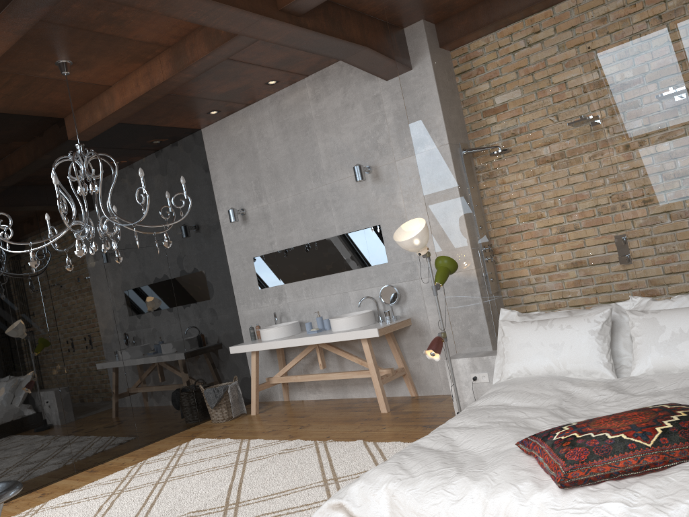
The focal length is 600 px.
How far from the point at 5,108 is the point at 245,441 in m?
3.69

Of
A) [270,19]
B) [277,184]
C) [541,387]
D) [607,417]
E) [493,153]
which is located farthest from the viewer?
[277,184]

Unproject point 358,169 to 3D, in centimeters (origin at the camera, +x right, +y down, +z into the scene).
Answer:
(13, -83, 563)

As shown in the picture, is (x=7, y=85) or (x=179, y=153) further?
(x=179, y=153)

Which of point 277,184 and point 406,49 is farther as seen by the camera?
point 277,184

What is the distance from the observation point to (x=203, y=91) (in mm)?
5987

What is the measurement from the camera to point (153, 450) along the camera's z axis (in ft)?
18.9

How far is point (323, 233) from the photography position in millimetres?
6252

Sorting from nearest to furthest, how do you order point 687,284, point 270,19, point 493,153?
point 687,284 < point 270,19 < point 493,153

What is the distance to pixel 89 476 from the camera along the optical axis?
206 inches

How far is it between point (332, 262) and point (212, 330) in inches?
68.2

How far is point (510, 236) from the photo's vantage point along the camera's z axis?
4.35m

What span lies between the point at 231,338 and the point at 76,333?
1877 millimetres

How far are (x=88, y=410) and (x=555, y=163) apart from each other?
4624 millimetres

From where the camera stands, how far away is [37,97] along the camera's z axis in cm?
528

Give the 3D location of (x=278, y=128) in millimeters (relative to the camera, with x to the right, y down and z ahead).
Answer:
(-712, -1406, 6479)

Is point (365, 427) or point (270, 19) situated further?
point (365, 427)

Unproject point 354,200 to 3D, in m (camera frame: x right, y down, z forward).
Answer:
(0.10, -0.58, 5.95)

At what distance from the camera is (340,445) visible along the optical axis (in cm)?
457

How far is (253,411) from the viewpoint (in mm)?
6415

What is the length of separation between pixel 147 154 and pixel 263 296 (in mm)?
2041

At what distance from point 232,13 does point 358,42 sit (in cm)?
129

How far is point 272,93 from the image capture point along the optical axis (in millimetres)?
6476
